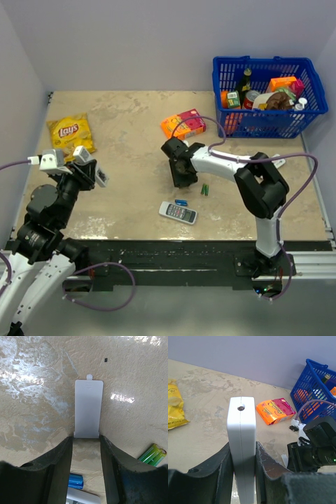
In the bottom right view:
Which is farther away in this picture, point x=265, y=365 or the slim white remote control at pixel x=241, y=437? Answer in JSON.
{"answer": "point x=265, y=365"}

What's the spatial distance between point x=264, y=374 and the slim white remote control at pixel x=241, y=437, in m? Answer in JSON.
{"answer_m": 0.688}

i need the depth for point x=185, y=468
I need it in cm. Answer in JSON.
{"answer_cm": 36.4}

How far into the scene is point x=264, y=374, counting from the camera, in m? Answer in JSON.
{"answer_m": 0.731}

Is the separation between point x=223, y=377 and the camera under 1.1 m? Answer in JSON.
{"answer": true}

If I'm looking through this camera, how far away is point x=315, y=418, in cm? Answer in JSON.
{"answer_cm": 61.8}

